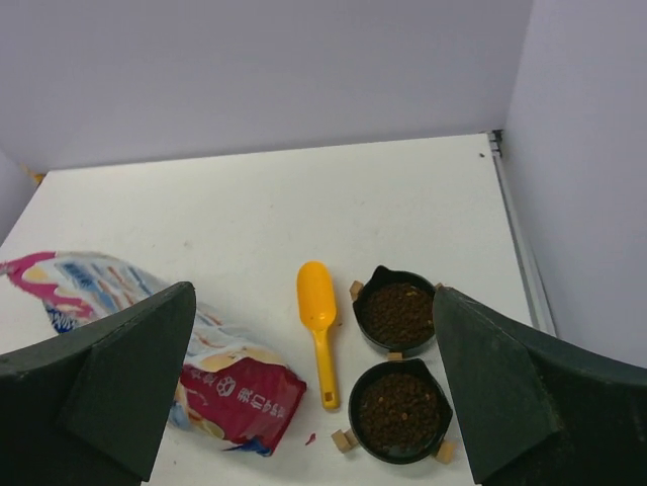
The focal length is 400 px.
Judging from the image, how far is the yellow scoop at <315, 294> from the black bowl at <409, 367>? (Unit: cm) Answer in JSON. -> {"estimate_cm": 18.4}
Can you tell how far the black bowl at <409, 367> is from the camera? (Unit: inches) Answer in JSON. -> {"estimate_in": 21.2}
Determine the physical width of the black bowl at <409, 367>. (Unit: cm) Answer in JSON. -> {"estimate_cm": 12.7}
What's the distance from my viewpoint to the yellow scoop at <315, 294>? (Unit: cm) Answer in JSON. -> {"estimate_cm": 63.8}
